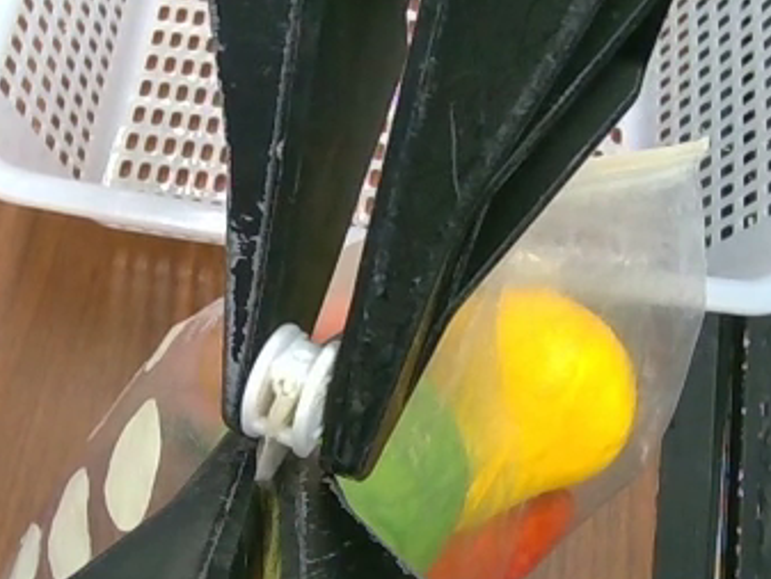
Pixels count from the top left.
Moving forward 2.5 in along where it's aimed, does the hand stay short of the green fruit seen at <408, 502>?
No.
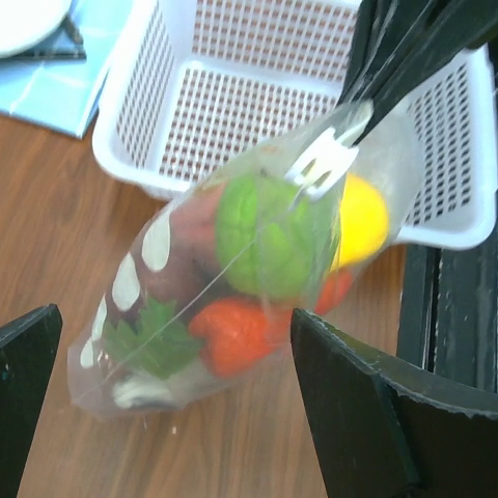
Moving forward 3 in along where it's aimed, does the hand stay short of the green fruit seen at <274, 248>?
No.
